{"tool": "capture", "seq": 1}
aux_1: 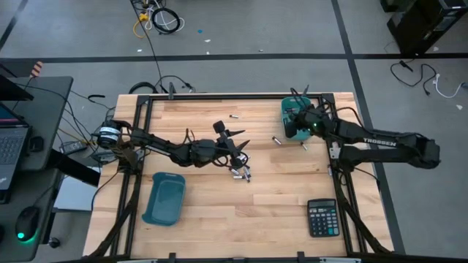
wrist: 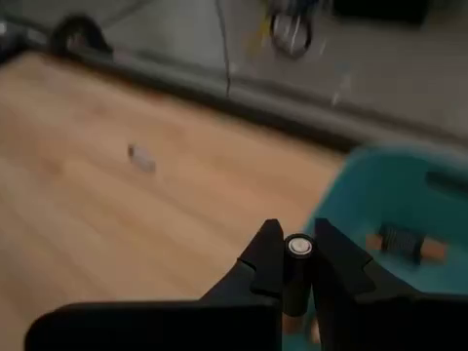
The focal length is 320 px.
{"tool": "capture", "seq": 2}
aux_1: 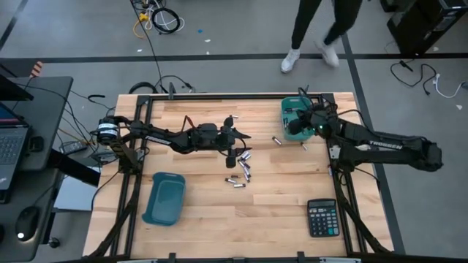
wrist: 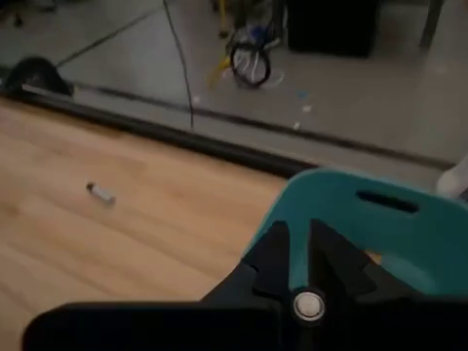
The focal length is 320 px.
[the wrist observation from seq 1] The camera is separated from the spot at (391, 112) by 1.507 metres.
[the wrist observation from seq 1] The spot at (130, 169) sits 0.358 metres from the camera.
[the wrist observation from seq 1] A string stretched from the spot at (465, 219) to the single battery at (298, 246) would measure 0.192 metres.
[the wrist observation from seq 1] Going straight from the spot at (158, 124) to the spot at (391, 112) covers 1.428 metres.
